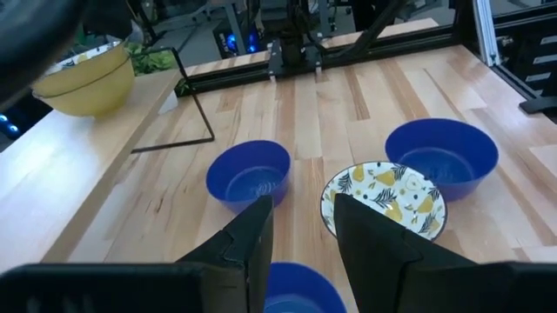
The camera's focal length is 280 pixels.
Who's closer to the camera, pixel x=131, y=82 or pixel x=196, y=37? Reply in plain English.
=> The nearer one is pixel x=131, y=82.
Tell me how far into the scene pixel x=217, y=179 sits, measured from the camera. Measure in centimeters. Reply in plain English.
=> The camera is 41.3 cm from pixel x=217, y=179.
Does pixel x=380, y=52 appear closer to the camera than pixel x=195, y=55 in this picture? Answer yes or no.
=> Yes
Which is nearer to the camera, would you say: pixel x=33, y=236 or pixel x=443, y=180? Reply in plain English.
=> Pixel x=33, y=236, by the look of it.
Report the point-to-point distance between pixel x=195, y=55 and pixel x=196, y=37. Measure in centimeters. Reply in plain English.
=> ~68.5 cm
How far is pixel x=217, y=179 from pixel x=380, y=52? Measure in centimeters. Reply in plain English.
=> Just about 47.8 cm.
What is the true 3D distance from pixel x=131, y=82 to pixel x=33, y=236? Measure in centimeters. Reply in plain English.
=> My estimate is 22.2 cm.
